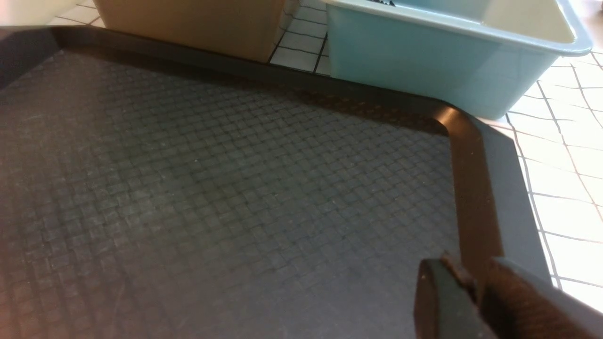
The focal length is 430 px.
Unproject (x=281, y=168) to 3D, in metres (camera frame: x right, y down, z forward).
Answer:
(-0.022, -0.007, 0.317)

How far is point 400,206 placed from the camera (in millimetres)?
300

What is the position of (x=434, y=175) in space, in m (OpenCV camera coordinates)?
(0.095, -0.001, 0.328)

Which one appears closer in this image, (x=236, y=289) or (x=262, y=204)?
(x=236, y=289)

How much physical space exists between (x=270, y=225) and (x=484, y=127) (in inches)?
7.32

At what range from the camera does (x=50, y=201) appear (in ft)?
0.881

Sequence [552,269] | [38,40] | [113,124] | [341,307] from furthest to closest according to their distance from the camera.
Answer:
[38,40]
[113,124]
[552,269]
[341,307]

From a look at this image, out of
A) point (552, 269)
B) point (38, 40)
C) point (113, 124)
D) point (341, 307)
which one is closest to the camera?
point (341, 307)

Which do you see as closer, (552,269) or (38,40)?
(552,269)

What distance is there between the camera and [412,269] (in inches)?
10.30

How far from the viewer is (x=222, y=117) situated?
352mm

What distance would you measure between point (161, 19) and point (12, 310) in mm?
279

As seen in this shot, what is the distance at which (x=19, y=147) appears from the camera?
0.300 meters

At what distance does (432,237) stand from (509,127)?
0.172 metres

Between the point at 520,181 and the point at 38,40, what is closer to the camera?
the point at 520,181

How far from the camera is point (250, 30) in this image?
1.271 feet

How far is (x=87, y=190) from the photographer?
27.9 centimetres

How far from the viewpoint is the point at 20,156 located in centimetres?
29.3

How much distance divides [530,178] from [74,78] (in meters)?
0.388

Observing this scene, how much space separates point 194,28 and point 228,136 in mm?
129

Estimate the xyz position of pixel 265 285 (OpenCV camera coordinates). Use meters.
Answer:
(-0.025, 0.061, 0.243)

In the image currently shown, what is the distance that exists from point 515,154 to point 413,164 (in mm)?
72

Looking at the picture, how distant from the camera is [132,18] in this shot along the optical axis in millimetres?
402
